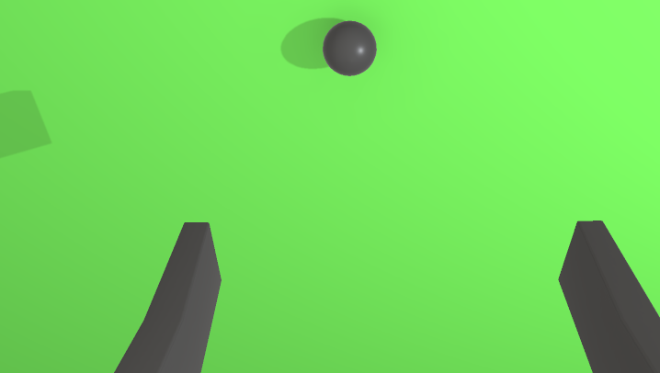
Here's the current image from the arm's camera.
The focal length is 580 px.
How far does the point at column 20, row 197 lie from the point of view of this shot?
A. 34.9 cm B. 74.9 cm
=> A.
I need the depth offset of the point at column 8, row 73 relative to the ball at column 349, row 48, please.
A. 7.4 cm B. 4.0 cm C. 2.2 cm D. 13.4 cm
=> B.
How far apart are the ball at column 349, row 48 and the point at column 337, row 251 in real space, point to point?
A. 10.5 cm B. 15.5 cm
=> B.
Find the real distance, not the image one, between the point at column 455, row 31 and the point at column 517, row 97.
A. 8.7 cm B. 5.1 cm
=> B.
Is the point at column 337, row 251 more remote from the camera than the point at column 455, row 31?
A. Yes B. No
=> A.
